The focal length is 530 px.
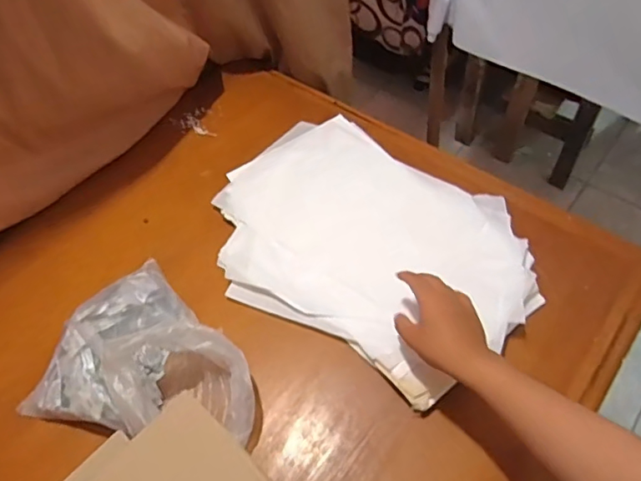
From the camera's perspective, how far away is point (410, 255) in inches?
27.90

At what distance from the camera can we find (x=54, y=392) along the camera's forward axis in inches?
23.78

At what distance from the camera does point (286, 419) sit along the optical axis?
2.007ft

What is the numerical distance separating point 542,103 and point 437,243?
42.62 inches

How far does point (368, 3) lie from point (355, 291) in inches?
57.08

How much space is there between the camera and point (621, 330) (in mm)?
644

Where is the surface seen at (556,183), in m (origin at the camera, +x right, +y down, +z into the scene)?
(0.754, -0.183, 1.699)

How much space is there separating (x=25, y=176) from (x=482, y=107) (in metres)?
1.341

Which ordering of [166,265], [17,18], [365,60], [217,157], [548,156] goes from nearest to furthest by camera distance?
[17,18] < [166,265] < [217,157] < [548,156] < [365,60]

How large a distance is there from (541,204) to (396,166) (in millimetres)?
209

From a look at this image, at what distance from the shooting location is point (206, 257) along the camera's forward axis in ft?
2.407

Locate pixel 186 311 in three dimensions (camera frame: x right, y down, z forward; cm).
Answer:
(-16.6, 8.7, 65.7)

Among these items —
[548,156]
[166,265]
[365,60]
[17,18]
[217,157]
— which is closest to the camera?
[17,18]

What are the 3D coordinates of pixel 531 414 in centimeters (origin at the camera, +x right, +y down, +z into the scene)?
(17.6, 14.5, 44.4)

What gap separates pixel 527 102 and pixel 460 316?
123.5cm

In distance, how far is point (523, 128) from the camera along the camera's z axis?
1.636m

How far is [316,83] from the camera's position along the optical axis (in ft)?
3.179

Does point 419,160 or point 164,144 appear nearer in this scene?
point 419,160

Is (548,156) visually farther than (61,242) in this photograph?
Yes

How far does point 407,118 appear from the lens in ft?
6.655

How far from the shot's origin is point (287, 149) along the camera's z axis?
0.830 m

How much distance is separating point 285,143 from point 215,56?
220 mm

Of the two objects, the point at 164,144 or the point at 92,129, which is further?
the point at 164,144
